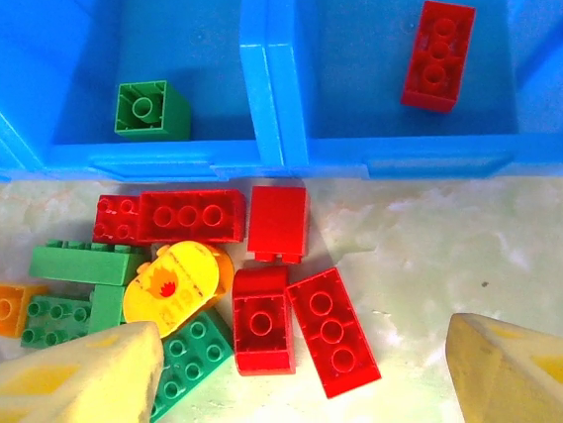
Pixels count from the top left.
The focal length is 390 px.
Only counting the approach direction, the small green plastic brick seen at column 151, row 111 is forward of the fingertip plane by 0.160m.
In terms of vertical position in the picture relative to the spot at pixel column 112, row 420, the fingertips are further up.
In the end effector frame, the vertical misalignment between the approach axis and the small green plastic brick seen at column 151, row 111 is 0.016m up.
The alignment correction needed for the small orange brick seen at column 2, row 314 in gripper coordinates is 0.190m left and 0.105m down.
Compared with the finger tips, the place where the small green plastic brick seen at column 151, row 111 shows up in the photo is higher.
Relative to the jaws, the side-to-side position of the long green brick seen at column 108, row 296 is 0.113m left.
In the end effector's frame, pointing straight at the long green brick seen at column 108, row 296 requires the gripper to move down.
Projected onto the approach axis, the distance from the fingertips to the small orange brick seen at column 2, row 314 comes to 0.118m.
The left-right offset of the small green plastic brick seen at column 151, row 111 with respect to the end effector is 0.089m left.
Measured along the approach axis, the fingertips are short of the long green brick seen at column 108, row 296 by 0.108m.
